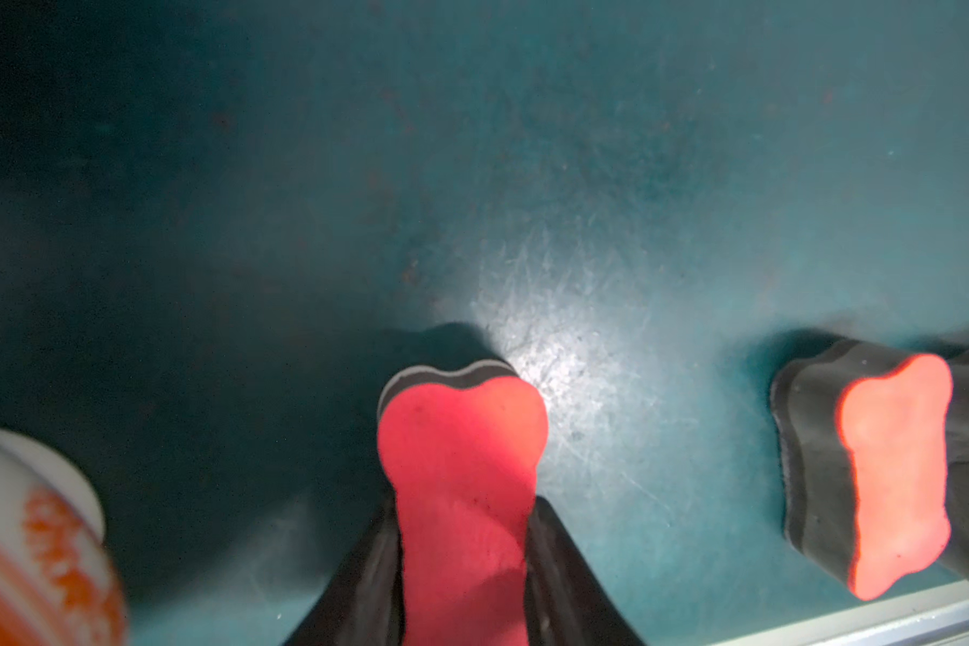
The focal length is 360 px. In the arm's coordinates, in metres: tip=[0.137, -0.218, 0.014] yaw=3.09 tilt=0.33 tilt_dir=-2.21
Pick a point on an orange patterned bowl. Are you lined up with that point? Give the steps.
Orange patterned bowl: at (37, 590)
Where the gripper would land: (465, 517)
Gap right in the image ≈ -0.070 m
Gap up in the image ≈ 0.019 m, ignoring height (the point only appears below the landing spot because of the viewpoint)
Image right, in the arm's axes = (cos(yaw), sin(yaw)) = (cos(3.09), sin(3.09)) = (-0.999, 0.052)
Image up, in the arm's axes = (-sin(yaw), cos(yaw)) = (-0.052, -0.999)
Move = gap right * image right + gap up * image up = -0.070 * (-0.999, 0.052) + 0.019 * (-0.052, -0.999) = (0.069, -0.023) m
New position = tip + move = (0.137, -0.218) + (0.069, -0.023) = (0.206, -0.241) m
Length of the move = sqrt(0.069^2 + (-0.023)^2) = 0.073 m
Lined up (within 0.02 m)? 0.073 >= 0.02, so no
